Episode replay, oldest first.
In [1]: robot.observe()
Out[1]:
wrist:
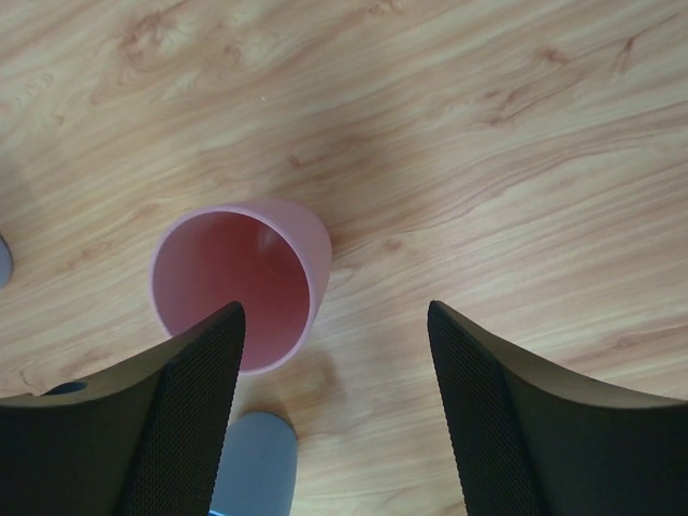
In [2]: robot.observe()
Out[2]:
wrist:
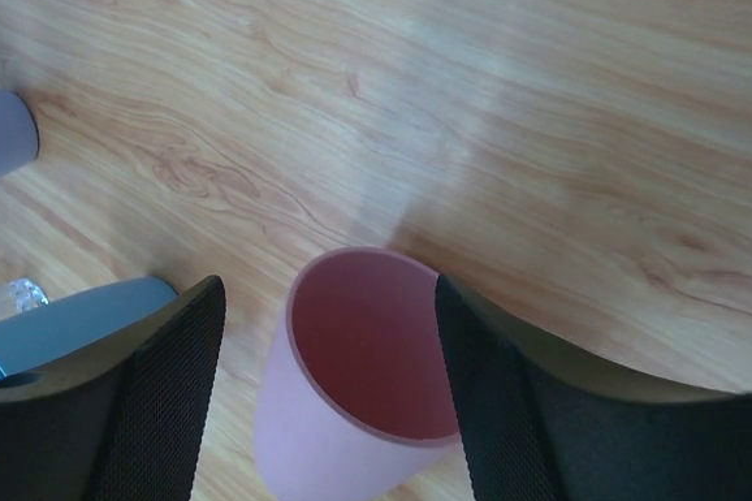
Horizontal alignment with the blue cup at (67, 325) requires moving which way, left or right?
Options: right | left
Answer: left
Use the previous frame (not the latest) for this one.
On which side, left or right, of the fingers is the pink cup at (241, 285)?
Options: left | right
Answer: left
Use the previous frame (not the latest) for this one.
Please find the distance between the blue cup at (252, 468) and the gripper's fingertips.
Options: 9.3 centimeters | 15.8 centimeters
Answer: 15.8 centimeters
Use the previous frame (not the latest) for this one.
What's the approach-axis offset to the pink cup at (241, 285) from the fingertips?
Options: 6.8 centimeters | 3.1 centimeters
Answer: 6.8 centimeters
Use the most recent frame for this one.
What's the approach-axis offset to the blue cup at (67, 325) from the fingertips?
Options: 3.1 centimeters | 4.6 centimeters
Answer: 4.6 centimeters
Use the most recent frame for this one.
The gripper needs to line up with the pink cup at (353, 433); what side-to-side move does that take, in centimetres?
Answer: right 0.6 centimeters
